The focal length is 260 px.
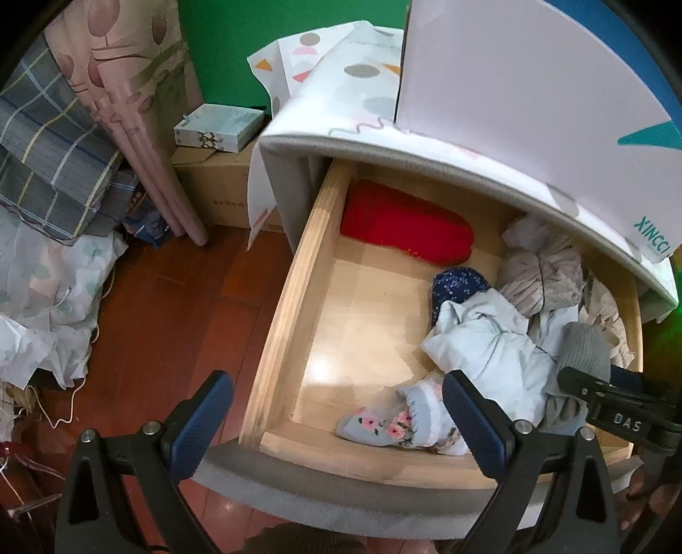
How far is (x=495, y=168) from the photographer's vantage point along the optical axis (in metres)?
0.14

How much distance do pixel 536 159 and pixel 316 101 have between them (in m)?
0.17

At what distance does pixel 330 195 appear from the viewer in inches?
8.98

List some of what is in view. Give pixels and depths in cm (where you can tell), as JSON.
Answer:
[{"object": "white XINCCI box", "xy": [533, 94]}, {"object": "grey ribbed underwear", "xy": [584, 354]}, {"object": "red roll", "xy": [405, 230], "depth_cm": 26.5}, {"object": "white garment", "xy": [482, 341], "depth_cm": 18.0}, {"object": "wooden drawer", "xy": [284, 333], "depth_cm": 18.2}]

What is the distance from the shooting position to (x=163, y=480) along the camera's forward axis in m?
0.04

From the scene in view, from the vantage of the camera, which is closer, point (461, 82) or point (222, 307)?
point (461, 82)

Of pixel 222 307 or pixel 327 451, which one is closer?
pixel 327 451

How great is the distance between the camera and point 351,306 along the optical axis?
27.7 cm

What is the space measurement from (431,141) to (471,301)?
132 mm

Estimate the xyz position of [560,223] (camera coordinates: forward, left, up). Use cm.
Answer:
(14.3, -17.0, 5.3)

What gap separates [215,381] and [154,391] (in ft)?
2.31

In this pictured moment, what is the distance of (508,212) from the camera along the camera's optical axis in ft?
1.01

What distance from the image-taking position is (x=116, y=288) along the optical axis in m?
0.67

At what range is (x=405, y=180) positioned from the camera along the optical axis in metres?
0.32

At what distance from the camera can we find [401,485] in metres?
0.14

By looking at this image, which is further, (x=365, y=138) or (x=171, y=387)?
(x=171, y=387)

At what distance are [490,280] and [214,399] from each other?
0.31 metres

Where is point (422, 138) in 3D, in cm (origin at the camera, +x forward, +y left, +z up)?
(15.2, -5.7, 10.6)
